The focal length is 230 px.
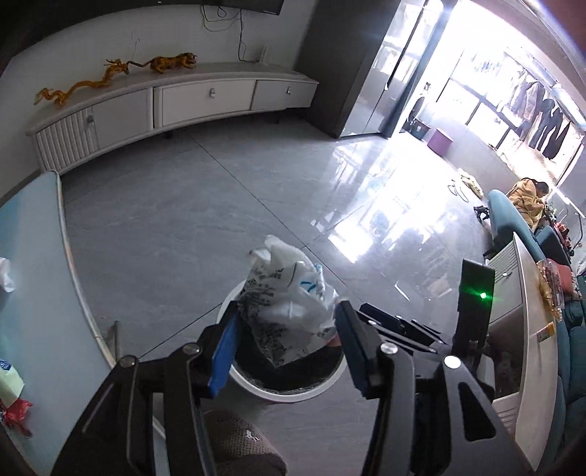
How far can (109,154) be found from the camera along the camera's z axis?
85.5 cm

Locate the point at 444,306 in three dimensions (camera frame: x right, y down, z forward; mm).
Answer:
(775, 299, 901)

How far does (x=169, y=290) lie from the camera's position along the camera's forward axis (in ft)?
1.99

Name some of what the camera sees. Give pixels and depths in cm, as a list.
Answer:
- white bag [293, 308]: 11.5 cm

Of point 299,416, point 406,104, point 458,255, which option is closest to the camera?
point 299,416

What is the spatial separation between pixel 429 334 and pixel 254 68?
151.5 cm

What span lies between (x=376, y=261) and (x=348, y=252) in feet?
0.47

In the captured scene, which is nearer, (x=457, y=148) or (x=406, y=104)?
(x=406, y=104)

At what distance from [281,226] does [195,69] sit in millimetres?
984

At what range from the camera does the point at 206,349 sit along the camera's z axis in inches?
3.01

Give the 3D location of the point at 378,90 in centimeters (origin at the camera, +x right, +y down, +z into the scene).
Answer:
(69.9, -123.5, 136.0)

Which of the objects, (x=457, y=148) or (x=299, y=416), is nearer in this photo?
(x=299, y=416)

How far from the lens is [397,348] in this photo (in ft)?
0.24

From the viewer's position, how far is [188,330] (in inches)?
22.02

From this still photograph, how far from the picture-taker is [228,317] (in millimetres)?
101

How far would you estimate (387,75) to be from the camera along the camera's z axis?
125.1 cm

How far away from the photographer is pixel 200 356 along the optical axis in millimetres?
72

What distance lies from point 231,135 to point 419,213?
1.31 m
